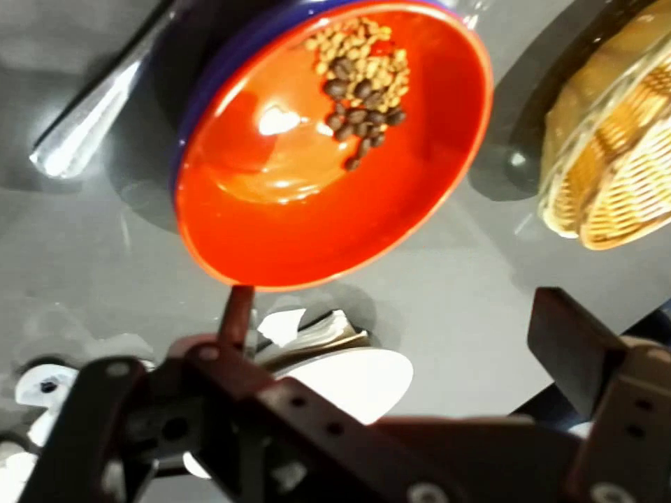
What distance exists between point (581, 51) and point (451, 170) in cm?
11.7

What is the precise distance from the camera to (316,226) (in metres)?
0.258

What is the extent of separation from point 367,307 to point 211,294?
0.460 feet

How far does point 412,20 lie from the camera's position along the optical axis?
0.201m

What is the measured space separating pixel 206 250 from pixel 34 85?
0.287ft

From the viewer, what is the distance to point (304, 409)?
8.9cm

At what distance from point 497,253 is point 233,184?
0.266 metres

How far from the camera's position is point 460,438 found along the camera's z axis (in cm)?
9.3

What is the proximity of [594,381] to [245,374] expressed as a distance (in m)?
0.088

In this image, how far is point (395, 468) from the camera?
0.074 meters

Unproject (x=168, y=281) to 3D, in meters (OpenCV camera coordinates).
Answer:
(-0.097, 0.017, 0.290)

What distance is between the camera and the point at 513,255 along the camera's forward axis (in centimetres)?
44.2

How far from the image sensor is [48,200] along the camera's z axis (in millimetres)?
218

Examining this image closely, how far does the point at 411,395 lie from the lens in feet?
2.005

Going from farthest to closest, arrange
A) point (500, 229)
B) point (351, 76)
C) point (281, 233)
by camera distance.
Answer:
1. point (500, 229)
2. point (281, 233)
3. point (351, 76)

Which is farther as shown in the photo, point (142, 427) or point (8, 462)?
point (8, 462)

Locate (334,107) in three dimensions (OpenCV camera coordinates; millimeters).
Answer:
(-1, -66, 233)

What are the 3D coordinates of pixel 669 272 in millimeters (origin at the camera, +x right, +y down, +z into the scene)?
(391, 25, 631)

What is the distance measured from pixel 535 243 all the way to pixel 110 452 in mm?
415

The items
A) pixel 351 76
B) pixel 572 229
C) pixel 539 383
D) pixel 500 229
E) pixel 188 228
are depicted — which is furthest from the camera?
pixel 539 383

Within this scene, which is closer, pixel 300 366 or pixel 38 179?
pixel 38 179

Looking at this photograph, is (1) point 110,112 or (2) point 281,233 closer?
(1) point 110,112

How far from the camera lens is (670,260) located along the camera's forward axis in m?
0.602
